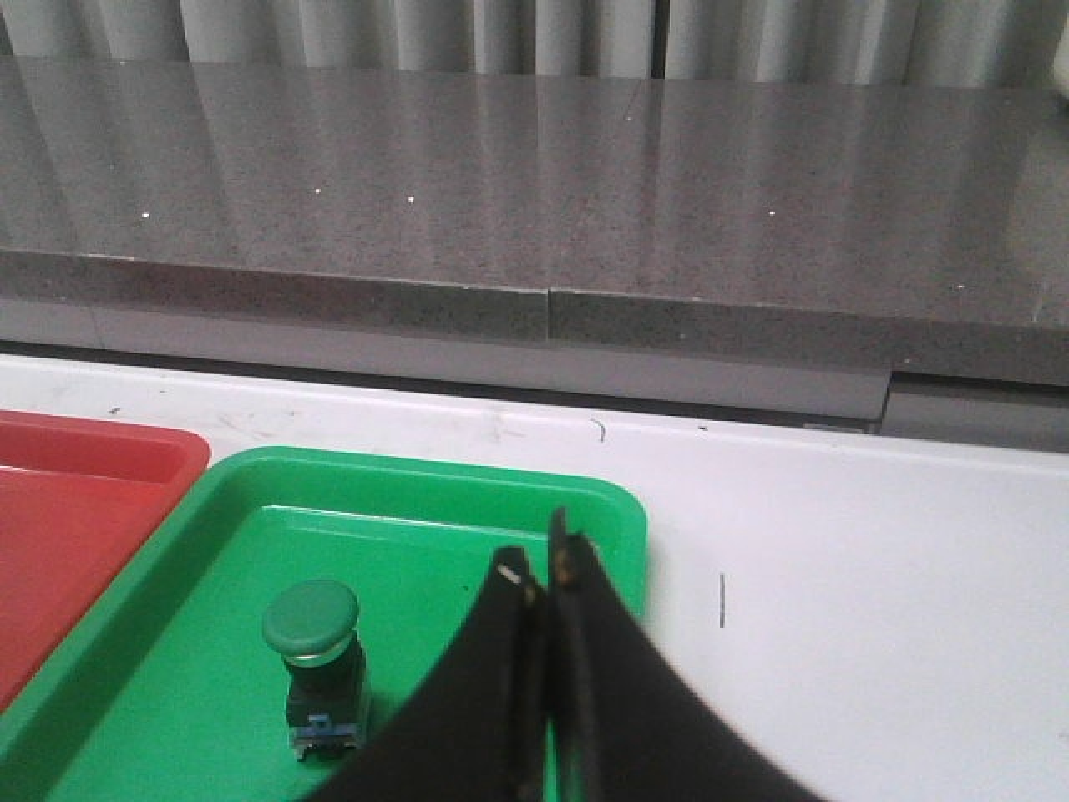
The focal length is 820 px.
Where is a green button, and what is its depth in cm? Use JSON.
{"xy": [309, 617], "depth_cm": 32.8}
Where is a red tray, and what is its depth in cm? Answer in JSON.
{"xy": [87, 485], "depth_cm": 51.9}
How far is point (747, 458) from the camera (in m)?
0.539
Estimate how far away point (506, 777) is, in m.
0.063
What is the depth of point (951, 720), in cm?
37.5
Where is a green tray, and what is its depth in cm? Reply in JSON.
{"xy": [157, 700], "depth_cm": 38.2}
